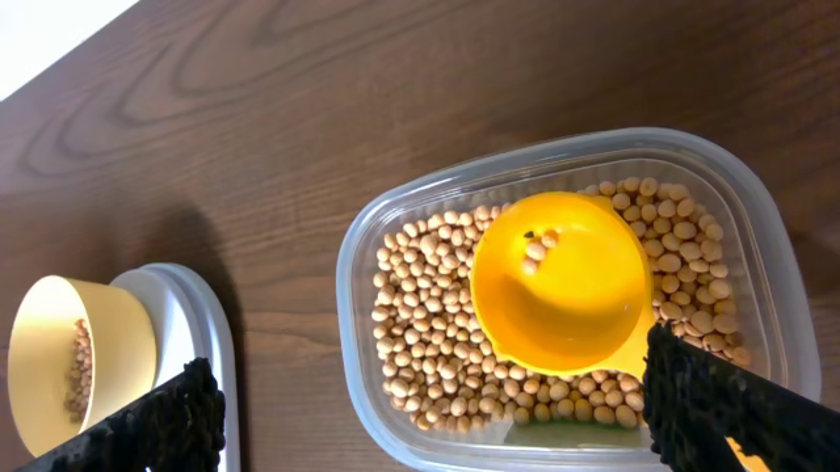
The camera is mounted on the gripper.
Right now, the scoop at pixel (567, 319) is 9.8cm from the gripper tips.
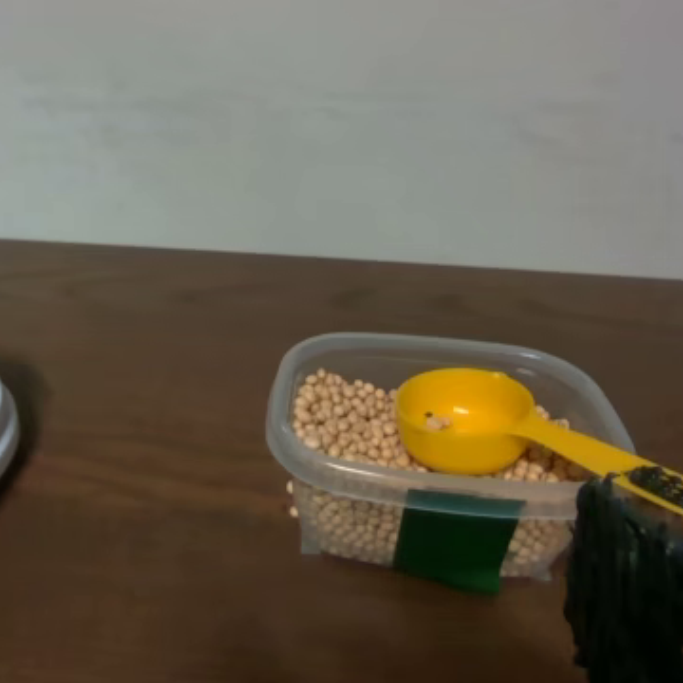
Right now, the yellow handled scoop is 24.5cm from the gripper tips.
